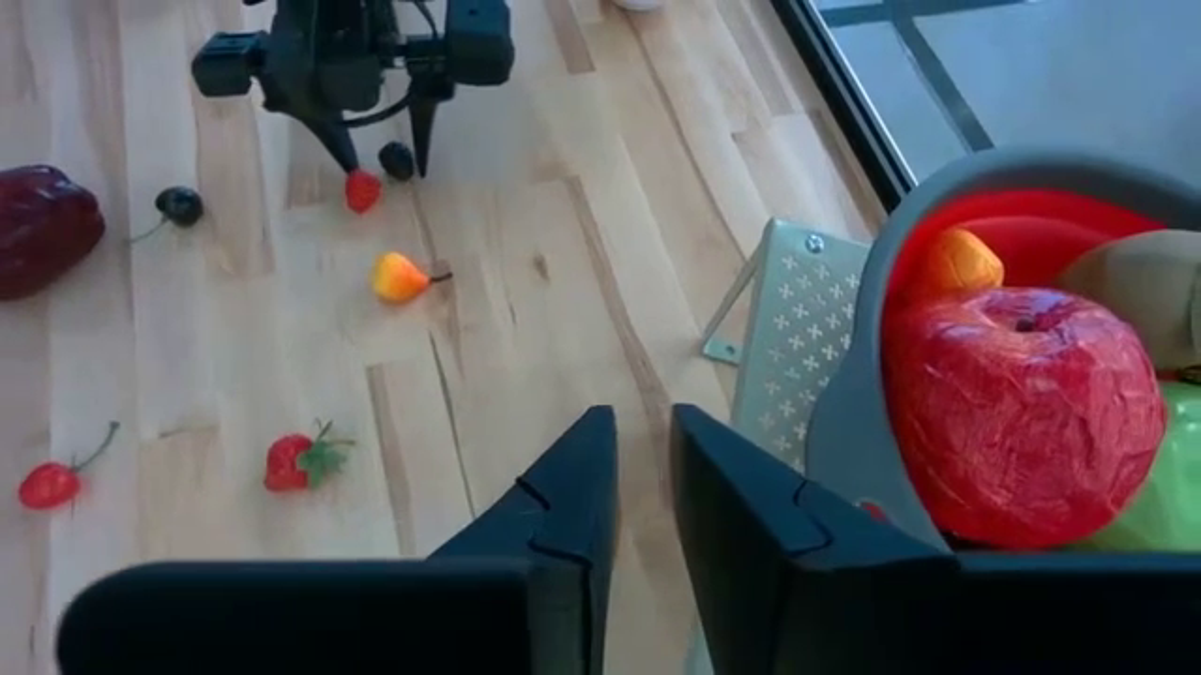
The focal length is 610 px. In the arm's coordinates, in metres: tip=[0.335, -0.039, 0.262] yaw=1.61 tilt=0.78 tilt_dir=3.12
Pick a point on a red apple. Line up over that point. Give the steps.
Red apple: at (1023, 413)
Going straight down, the gripper lands at: (589, 555)
Error right in the image ≈ 0.104 m
Error up in the image ≈ 0.018 m
Image right, in the arm's axes = (cos(yaw), sin(yaw)) = (cos(1.61), sin(1.61)) = (-0.039, 0.999)
Image up, in the arm's axes = (-sin(yaw), cos(yaw)) = (-0.999, -0.039)
Move = error right × image right + error up × image up = 0.104 × (-0.039, 0.999) + 0.018 × (-0.999, -0.039) = (-0.022, 0.103) m
New position = tip + move = (0.335, -0.039) + (-0.022, 0.103) = (0.313, 0.064) m
Distance to move = √((-0.022)² + 0.103²) = 0.105 m
Lined up to begin with (within 0.02 m)? 0.105 ≥ 0.02, so no
